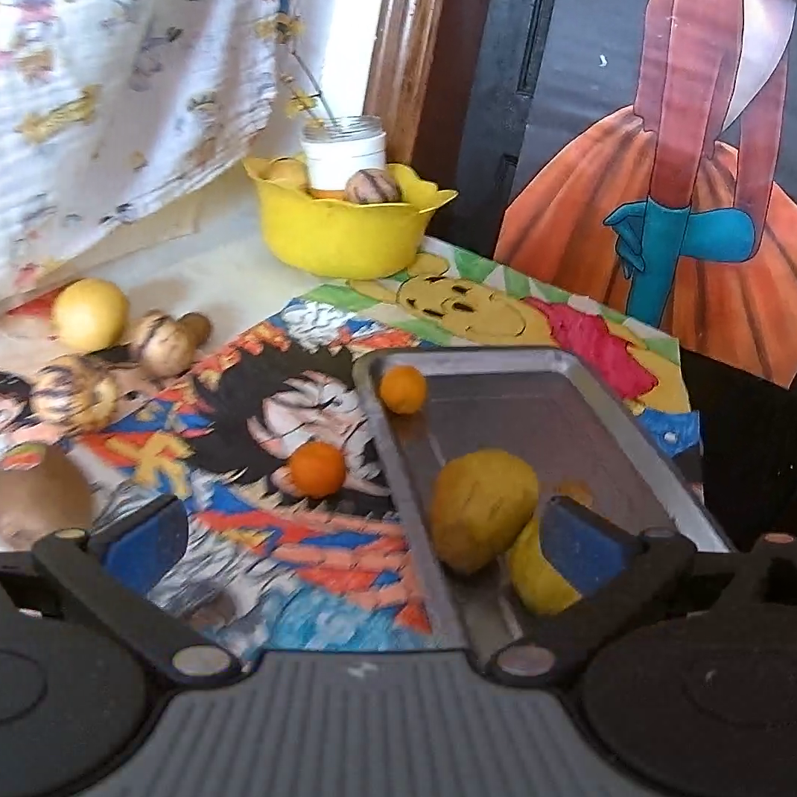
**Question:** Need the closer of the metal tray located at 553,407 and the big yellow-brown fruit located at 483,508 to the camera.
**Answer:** The big yellow-brown fruit.

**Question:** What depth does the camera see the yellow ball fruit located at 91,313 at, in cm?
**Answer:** Approx. 36.3 centimeters.

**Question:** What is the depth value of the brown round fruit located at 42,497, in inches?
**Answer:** Approx. 8.3 inches.

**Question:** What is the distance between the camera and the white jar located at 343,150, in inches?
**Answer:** Approx. 19.7 inches.

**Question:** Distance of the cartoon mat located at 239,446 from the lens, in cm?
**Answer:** Approx. 33.3 centimeters.

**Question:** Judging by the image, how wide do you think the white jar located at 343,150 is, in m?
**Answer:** Approx. 0.079 meters.

